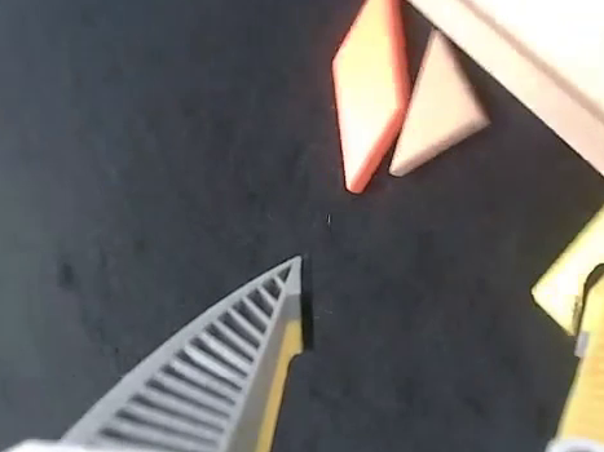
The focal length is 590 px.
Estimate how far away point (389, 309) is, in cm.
20.4
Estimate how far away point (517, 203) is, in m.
0.179
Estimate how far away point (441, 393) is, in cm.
19.0
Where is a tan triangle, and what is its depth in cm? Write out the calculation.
Position in the image: (444, 114)
Endpoints: (410, 101), (486, 124)
Size in pixels = √((486 - 410)² + (124 - 101)²) = 79 px
Actual size ≈ 2.6 cm
Distance = focal length × actual size / size in pixels = 590 × 2.6 / 79 = 19.4 cm
